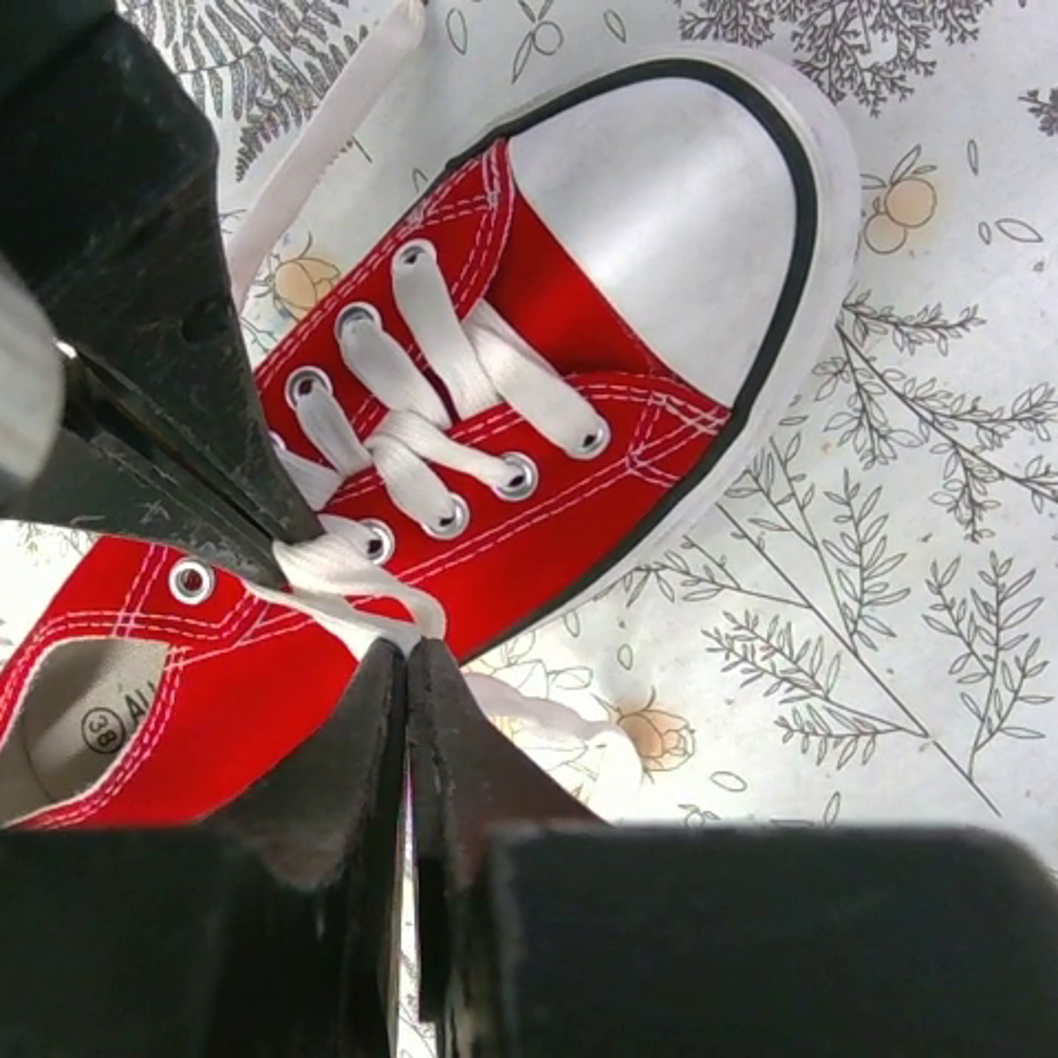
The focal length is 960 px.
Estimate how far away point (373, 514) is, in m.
0.195
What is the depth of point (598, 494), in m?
0.191
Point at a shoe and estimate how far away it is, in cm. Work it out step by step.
Location: (532, 384)
Edges: (267, 362), (536, 623)
Span in the image = sqrt((536 - 267)^2 + (623 - 362)^2) = 375 px
True span: about 7.9 cm
Depth = focal length * true span / span in the image = 960 * 7.9 / 375 = 20.2 cm
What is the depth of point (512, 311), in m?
0.186
